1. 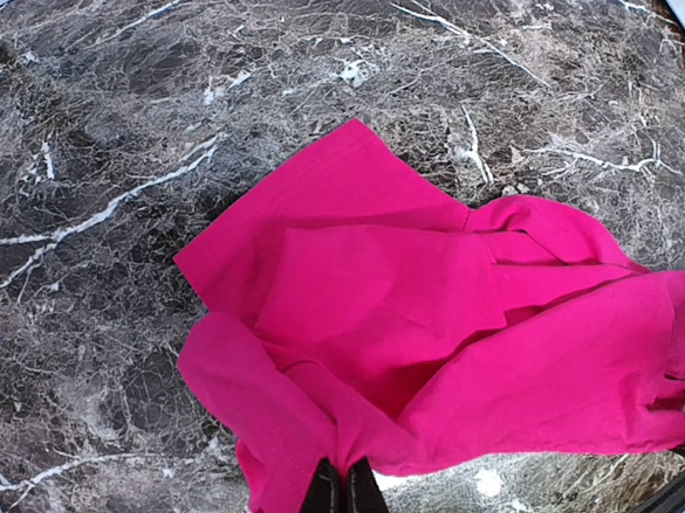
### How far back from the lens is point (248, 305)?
Roughly 25.6 cm.

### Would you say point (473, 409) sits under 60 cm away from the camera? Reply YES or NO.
YES.

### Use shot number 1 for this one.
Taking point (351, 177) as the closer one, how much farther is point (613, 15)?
Roughly 8.4 cm.

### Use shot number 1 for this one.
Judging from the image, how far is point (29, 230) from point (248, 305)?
Roughly 19.8 cm.

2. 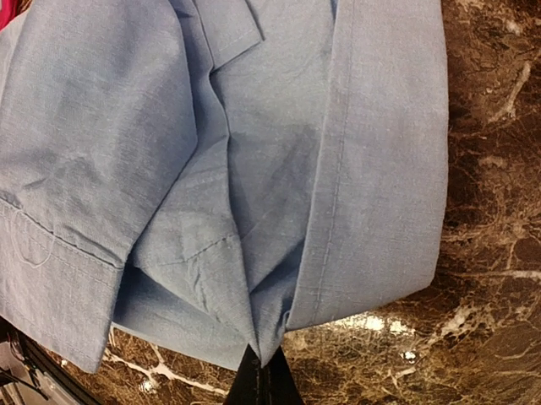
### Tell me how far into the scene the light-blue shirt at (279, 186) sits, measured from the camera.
Roughly 13.0 cm.

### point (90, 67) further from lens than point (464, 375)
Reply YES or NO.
YES.

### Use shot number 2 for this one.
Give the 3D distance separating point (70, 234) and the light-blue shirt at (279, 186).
Roughly 10.6 cm.

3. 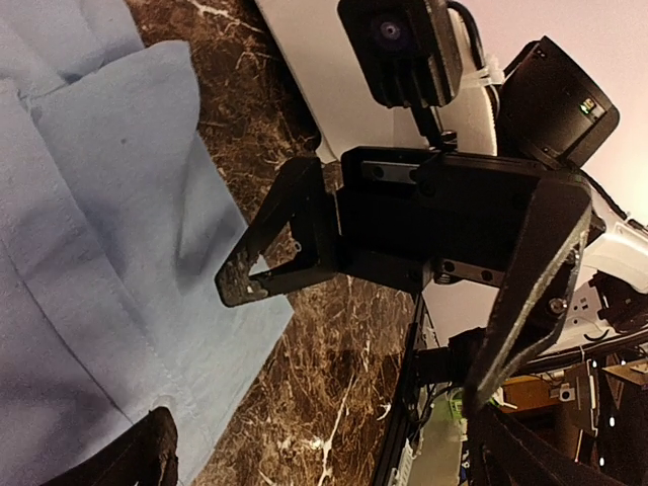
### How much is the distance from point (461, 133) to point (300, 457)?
Roughly 27.4 cm.

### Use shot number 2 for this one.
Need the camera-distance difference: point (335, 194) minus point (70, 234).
Roughly -2.6 cm.

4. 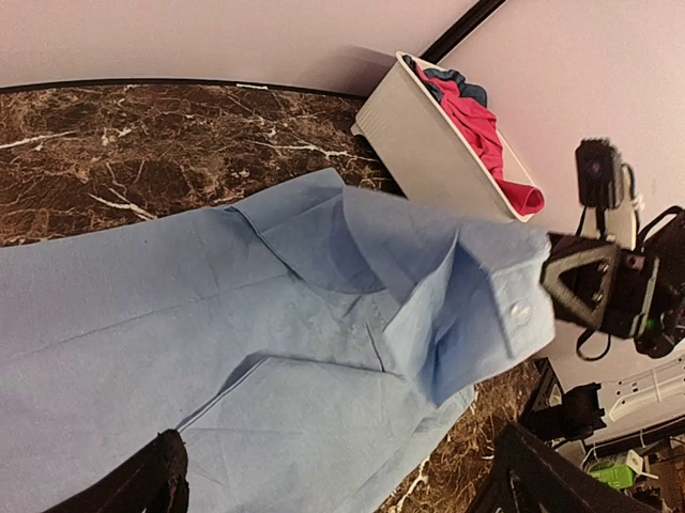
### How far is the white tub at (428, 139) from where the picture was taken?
Roughly 53.6 cm.

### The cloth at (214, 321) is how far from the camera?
Roughly 32.3 cm.

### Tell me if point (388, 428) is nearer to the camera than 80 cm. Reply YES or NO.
YES.

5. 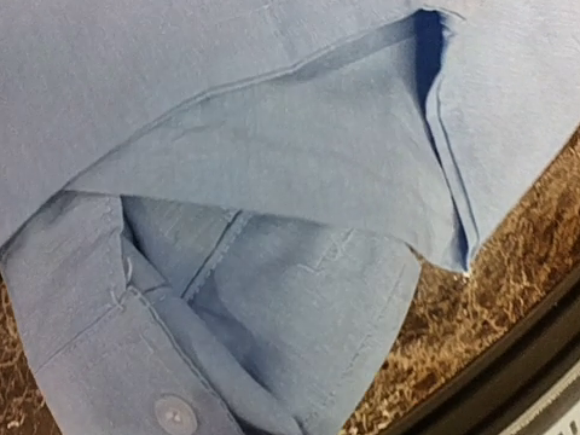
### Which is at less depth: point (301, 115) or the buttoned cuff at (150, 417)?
The buttoned cuff at (150, 417).

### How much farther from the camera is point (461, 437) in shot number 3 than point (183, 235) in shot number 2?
69.1 cm.

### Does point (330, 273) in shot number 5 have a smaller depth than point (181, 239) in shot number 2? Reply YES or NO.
NO.

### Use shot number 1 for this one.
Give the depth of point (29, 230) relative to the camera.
Roughly 25.5 cm.

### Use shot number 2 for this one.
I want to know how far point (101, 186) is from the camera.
Roughly 12.8 cm.

